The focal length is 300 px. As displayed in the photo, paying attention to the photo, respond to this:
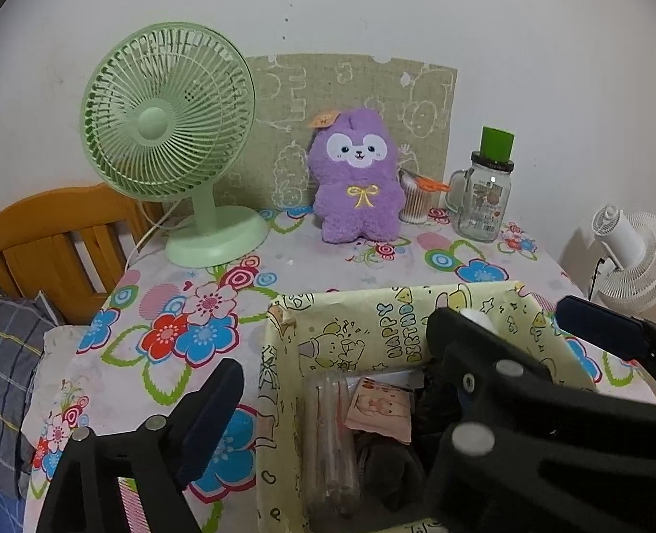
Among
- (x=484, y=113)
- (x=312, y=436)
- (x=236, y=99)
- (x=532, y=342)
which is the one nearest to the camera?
(x=312, y=436)

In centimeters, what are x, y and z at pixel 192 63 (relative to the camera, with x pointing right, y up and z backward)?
(-13.9, 20.4, -22.3)

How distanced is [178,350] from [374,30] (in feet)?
1.761

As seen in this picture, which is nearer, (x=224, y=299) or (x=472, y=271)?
(x=224, y=299)

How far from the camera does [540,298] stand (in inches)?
12.83

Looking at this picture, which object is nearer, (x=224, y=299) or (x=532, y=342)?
(x=532, y=342)

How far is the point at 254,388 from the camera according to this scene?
24.0 cm

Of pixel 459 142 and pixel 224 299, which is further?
pixel 459 142

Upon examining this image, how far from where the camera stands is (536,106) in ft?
1.420

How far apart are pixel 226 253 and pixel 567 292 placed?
50.4cm

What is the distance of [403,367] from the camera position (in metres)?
0.229

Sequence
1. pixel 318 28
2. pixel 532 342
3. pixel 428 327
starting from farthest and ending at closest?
1. pixel 318 28
2. pixel 532 342
3. pixel 428 327

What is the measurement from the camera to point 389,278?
14.55 inches

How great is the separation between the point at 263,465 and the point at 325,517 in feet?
0.204

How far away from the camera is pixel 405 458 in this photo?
0.433ft

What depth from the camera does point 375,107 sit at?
1.493ft

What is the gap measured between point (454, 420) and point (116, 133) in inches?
15.88

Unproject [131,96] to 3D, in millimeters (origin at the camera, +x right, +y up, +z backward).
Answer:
(-206, 178, -221)

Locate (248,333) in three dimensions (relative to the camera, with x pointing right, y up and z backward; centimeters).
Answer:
(-8.3, -6.8, -29.4)

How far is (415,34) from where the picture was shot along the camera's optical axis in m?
0.374

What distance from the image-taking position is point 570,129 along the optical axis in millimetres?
450

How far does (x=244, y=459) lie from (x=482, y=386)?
0.198 metres

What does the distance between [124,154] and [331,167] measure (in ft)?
0.921
